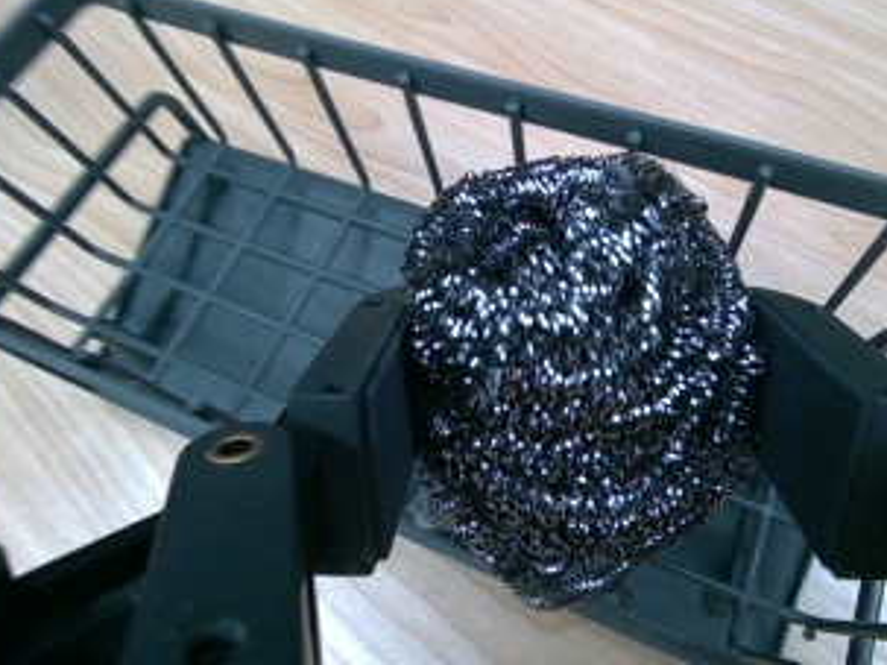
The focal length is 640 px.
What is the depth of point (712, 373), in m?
0.086
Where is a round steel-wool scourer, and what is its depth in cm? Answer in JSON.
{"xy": [586, 355], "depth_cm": 8.3}
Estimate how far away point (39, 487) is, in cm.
21.0
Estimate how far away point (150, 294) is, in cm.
20.0
